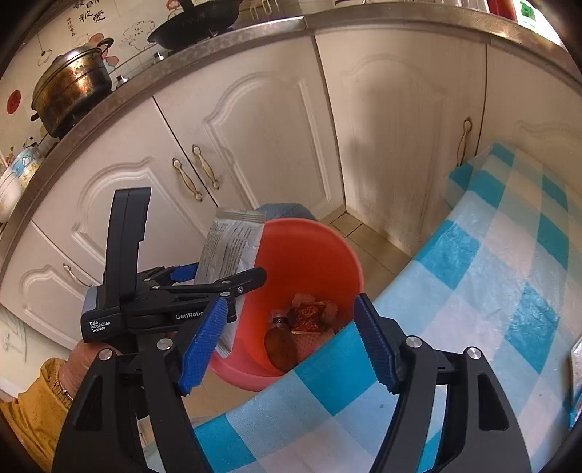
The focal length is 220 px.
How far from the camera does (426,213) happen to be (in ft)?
1.686

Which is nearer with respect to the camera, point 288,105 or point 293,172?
point 288,105

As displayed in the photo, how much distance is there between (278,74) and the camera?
1.396ft

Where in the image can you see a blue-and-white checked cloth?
[491,291]

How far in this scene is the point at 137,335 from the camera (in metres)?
0.119

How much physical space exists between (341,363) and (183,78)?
51.5cm

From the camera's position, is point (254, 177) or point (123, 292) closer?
point (123, 292)

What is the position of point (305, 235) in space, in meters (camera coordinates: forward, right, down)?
(0.314, 0.019, -0.009)

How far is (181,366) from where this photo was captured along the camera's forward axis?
65mm

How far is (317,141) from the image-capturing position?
24.19 inches

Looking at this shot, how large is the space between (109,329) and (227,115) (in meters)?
0.473

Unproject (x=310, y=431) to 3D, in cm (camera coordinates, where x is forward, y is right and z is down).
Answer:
(9.5, 1.0, 11.0)

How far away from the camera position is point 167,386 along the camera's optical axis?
0.164ft

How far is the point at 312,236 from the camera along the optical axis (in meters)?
0.309

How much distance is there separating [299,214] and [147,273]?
0.273m

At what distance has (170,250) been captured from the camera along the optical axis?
0.542 meters

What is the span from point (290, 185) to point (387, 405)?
2.045ft

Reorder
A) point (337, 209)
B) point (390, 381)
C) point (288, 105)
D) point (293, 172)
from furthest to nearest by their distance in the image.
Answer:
point (337, 209) > point (293, 172) > point (288, 105) > point (390, 381)

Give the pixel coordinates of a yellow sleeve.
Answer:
(33, 418)
